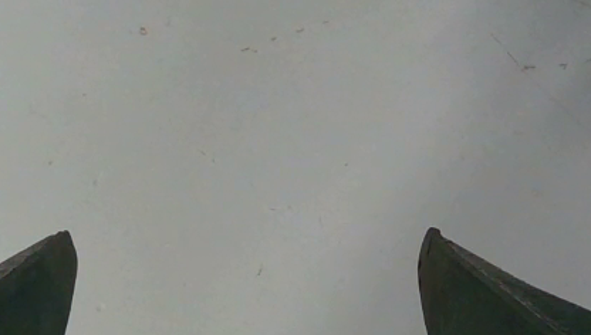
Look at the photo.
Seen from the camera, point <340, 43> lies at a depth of 13.4 inches.
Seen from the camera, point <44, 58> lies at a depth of 12.8 inches.
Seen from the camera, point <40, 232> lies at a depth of 12.4 inches.
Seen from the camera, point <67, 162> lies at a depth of 12.6 inches.
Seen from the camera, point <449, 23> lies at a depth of 13.7 inches.
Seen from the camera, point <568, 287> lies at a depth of 13.4 inches.
